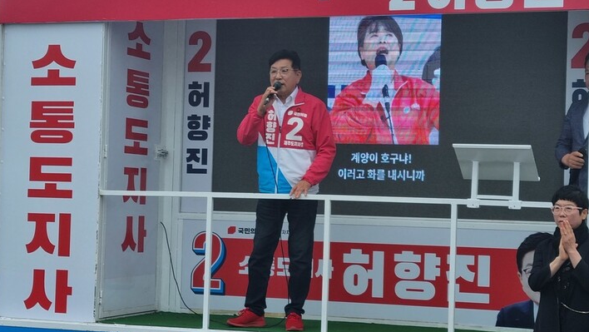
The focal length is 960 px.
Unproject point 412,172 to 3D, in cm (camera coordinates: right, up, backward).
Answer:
(84, -5, -684)

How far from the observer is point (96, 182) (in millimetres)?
6182

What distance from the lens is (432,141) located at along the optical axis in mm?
6796

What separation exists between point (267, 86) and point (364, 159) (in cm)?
91

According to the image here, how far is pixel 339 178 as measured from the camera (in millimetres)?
6998

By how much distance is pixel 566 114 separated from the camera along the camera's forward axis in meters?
6.05

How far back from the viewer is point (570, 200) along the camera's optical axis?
497 cm

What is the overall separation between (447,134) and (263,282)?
1684mm

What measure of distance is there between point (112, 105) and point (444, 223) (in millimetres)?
2400

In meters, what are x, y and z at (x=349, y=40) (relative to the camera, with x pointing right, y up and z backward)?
(0.40, 0.91, -6.92)

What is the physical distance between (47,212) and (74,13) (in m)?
1.29

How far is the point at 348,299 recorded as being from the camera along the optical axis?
686cm

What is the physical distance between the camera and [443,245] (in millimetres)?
6661

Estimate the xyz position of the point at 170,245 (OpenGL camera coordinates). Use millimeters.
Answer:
(-922, -596, -7216)

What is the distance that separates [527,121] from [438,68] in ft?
2.36

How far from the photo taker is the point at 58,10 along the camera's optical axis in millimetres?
6220

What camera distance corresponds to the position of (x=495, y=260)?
658 cm

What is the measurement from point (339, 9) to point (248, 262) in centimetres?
206
